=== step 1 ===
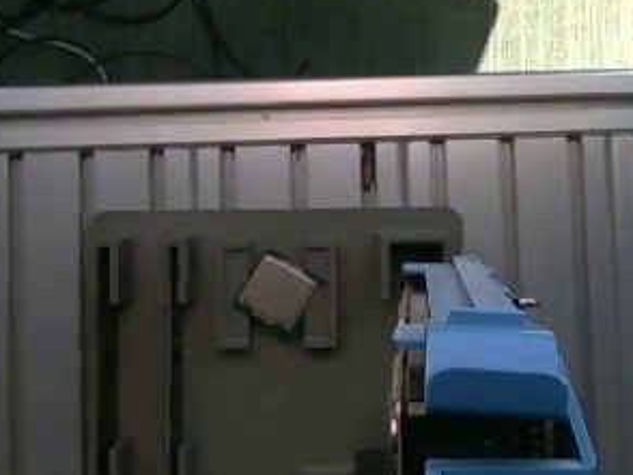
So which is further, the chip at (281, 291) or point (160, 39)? point (160, 39)
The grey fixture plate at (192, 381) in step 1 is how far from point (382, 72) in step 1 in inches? They're about 36.2 in apart.
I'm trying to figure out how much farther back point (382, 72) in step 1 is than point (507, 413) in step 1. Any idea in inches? Estimated 47.7 in.
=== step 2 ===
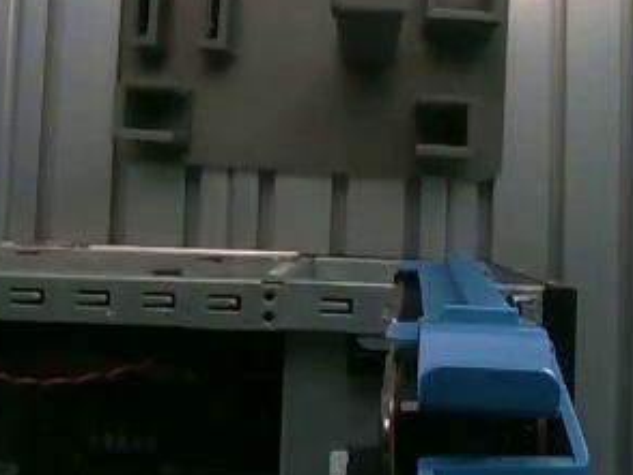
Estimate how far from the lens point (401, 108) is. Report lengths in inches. 18.0 in from the camera.
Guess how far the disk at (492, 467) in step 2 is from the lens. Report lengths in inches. The disk at (492, 467) in step 2 sits about 4.3 in away.
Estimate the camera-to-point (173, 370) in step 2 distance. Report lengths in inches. About 17.9 in.
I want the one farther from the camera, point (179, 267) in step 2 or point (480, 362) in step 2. That's point (179, 267) in step 2.
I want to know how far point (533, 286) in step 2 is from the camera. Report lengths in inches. Approximately 11.8 in.
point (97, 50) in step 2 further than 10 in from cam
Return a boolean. true
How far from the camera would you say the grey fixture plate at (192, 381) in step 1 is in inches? The camera is 19.1 in from the grey fixture plate at (192, 381) in step 1.
